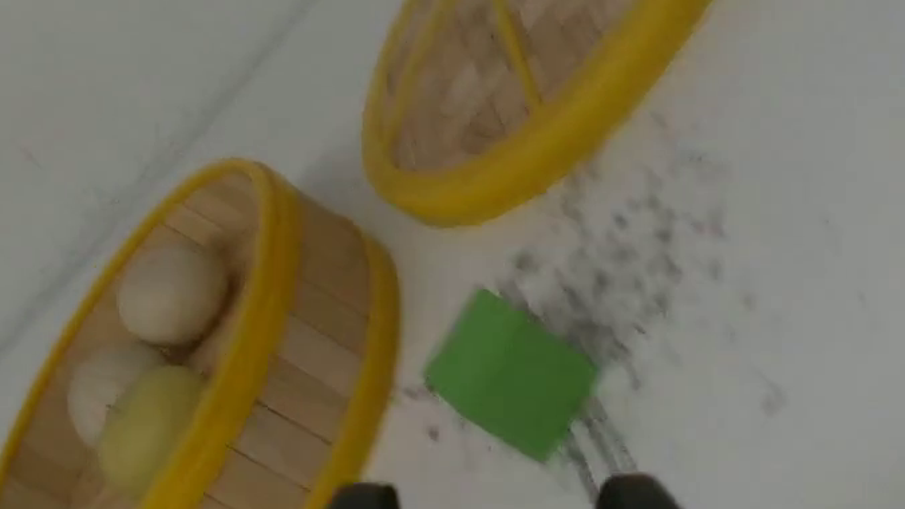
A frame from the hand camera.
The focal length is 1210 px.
Q1. What's the distance from my viewpoint to the green cube? Roughly is fine.
A1. 37 cm

Q2. For a two-finger grasp, how wide is the green cube? Roughly is fine.
A2. 5 cm

